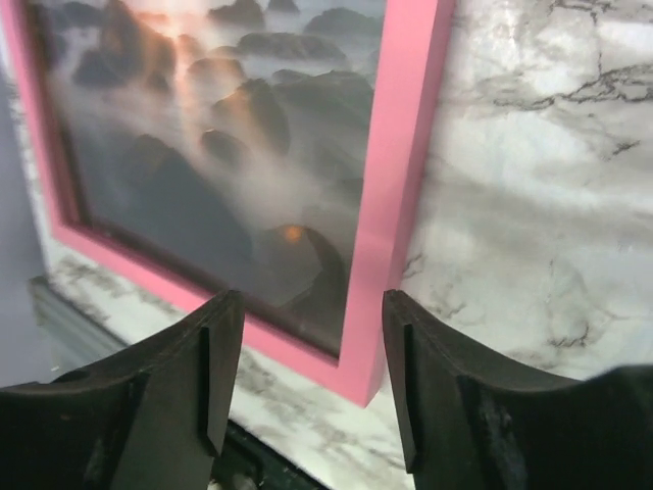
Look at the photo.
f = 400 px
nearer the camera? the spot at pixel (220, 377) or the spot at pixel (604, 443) The spot at pixel (604, 443)
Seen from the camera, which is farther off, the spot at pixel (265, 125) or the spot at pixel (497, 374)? The spot at pixel (265, 125)
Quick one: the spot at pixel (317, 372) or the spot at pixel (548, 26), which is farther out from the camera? The spot at pixel (317, 372)
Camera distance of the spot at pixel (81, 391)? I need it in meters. 0.055 m
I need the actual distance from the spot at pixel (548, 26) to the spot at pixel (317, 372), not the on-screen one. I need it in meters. 0.203 m
